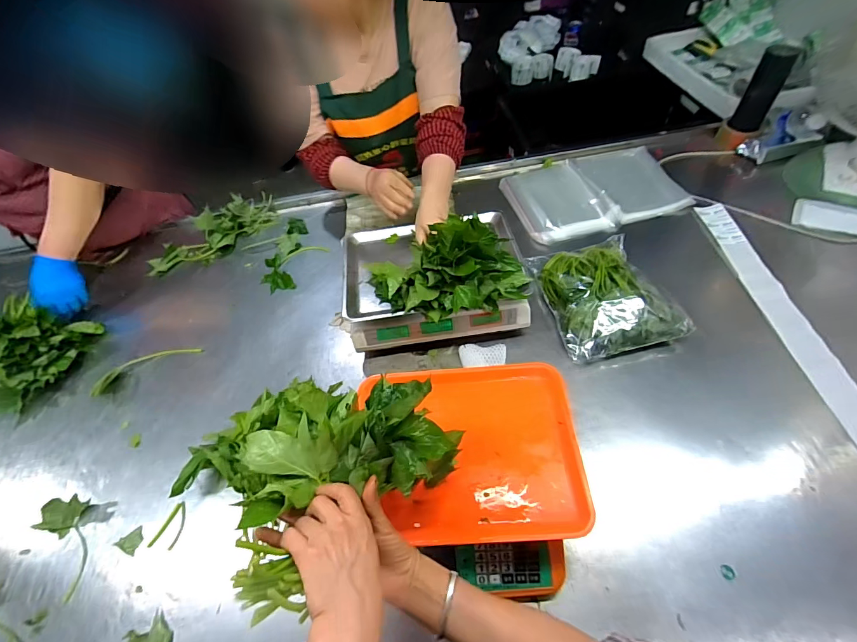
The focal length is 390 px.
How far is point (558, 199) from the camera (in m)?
0.968
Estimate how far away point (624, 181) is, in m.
0.871
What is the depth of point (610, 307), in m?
0.727
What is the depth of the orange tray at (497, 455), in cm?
54.3
